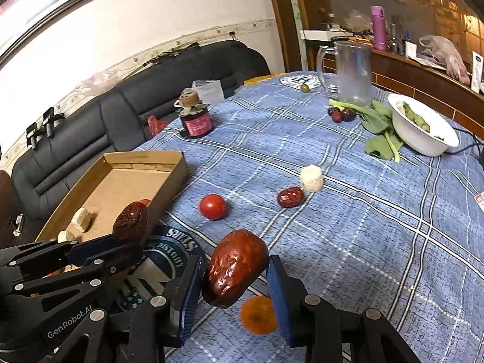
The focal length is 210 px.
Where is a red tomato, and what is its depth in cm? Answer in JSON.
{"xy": [213, 208], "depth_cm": 23.4}
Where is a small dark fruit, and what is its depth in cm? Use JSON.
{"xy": [348, 114], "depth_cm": 32.7}
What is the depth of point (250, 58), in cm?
110.1
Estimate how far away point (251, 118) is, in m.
0.398
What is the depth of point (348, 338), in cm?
6.3
